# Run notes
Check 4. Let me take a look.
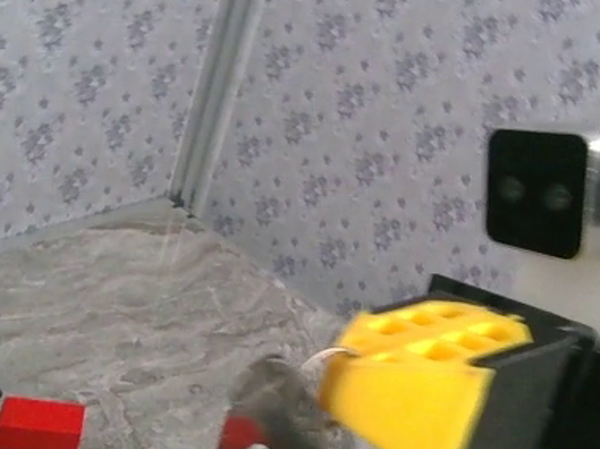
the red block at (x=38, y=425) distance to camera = 45.5 cm
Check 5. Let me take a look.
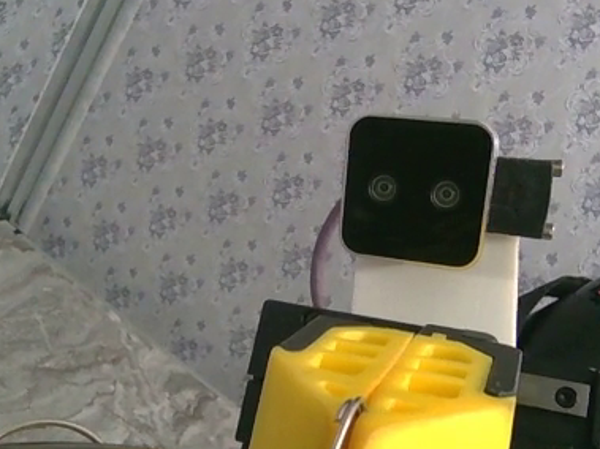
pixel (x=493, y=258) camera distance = 17.8 cm
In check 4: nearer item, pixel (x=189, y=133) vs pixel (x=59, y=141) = pixel (x=59, y=141)
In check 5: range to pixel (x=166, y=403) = 64.9 cm
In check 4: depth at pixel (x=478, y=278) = 74.3 cm
